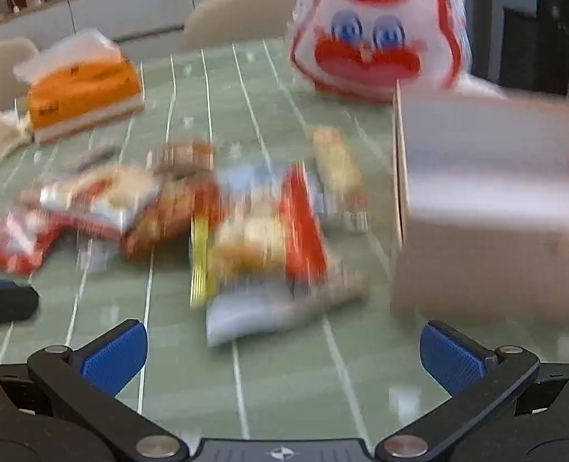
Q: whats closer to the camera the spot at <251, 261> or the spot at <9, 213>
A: the spot at <251, 261>
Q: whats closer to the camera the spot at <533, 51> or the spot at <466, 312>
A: the spot at <466, 312>
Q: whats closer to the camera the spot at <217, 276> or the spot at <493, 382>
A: the spot at <493, 382>
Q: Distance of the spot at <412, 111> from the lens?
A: around 33.6 cm
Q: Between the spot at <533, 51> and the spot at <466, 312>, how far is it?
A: around 220.1 cm
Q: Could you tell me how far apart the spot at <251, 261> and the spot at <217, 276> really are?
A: around 2.1 cm
